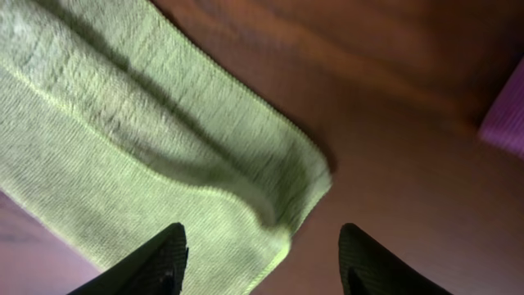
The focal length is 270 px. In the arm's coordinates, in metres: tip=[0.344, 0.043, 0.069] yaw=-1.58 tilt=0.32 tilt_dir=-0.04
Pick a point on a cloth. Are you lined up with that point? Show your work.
Cloth: at (146, 146)
Spot straight below the gripper: (259, 188)
Offset right in the image ≈ -0.067 m
Offset up in the image ≈ 0.028 m
Image right, in the arm's axes = (cos(yaw), sin(yaw)) = (cos(-1.58), sin(-1.58)) = (-0.009, -1.000)
Image up, in the arm's axes = (-sin(yaw), cos(yaw)) = (1.000, -0.009)
Move = offset right · image right + offset up · image up = -0.067 · (-0.009, -1.000) + 0.028 · (1.000, -0.009) = (0.029, 0.067) m
Goal = tip + move = (0.344, 0.043) + (0.029, 0.067) = (0.373, 0.110) m
Length of the move = √(0.029² + 0.067²) = 0.073 m
Lined up (within 0.02 m)? 0.073 ≥ 0.02, so no
